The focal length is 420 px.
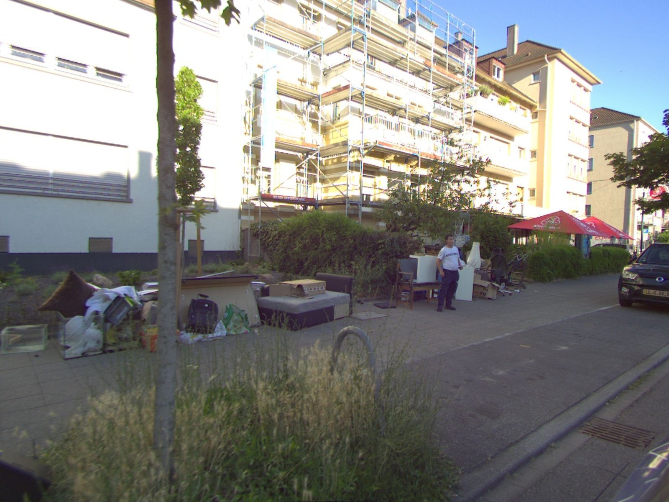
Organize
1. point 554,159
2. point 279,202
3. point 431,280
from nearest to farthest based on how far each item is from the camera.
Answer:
point 431,280 < point 279,202 < point 554,159

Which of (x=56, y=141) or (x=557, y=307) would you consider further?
(x=56, y=141)

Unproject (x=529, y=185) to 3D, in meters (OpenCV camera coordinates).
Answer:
(14.37, -4.63, 30.69)

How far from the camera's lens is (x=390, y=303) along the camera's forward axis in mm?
8824

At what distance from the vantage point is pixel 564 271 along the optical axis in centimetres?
1654

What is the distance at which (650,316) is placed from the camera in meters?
8.69

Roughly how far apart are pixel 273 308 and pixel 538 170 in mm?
29269

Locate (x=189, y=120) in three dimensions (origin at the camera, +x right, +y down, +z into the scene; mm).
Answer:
(-766, -664, 2175)

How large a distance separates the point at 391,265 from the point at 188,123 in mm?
8003

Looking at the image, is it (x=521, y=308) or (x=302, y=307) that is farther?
(x=521, y=308)

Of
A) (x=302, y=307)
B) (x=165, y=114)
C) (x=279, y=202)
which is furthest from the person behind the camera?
(x=279, y=202)

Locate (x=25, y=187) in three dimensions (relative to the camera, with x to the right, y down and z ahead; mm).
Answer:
(-7480, -1476, 9940)

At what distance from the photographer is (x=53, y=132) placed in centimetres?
1018

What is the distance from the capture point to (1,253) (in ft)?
31.4

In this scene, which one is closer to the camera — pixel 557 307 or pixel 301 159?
pixel 557 307

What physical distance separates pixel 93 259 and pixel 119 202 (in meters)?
1.63

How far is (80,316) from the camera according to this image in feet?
15.6

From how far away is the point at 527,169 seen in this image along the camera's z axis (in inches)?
1100

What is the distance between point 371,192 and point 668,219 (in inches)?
2300

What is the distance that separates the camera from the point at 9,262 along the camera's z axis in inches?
383

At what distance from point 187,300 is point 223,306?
54cm

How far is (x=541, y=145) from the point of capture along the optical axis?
98.8 feet

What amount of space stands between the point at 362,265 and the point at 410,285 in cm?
156
